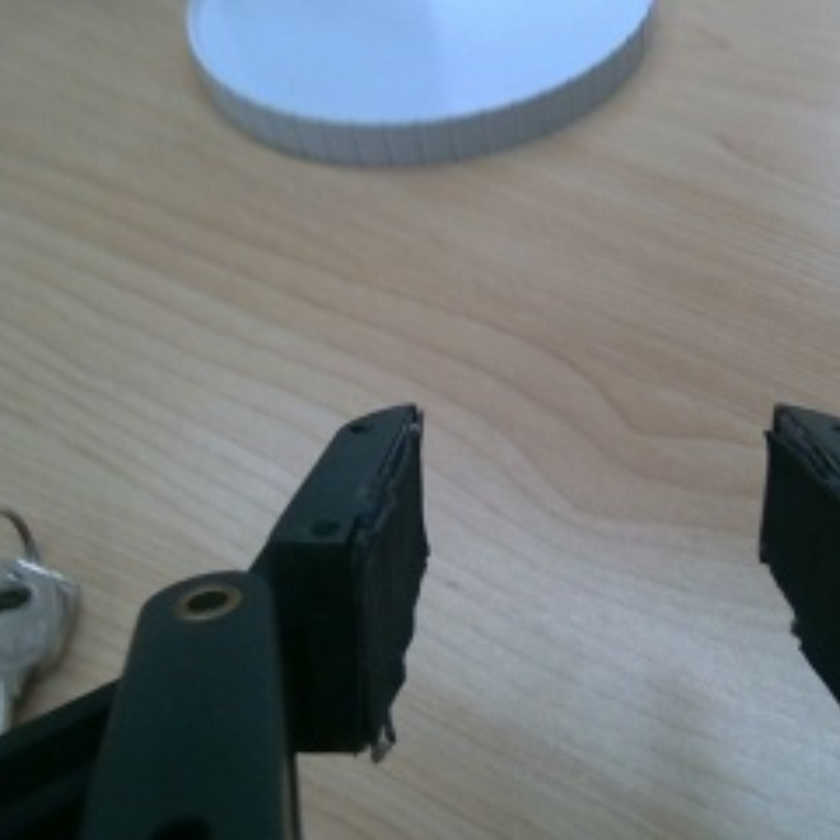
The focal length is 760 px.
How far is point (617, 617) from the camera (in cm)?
16.0
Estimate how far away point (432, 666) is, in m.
0.156
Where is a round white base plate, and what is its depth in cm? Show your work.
Location: (369, 82)
Edges: (208, 82), (621, 82)
Apparent size = 621 - 208 = 413 px
Actual size ~ 13.6 cm
Distance from the camera = focal length * actual size / apparent size = 760 * 13.6 / 413 = 25.0 cm
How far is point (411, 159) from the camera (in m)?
0.238
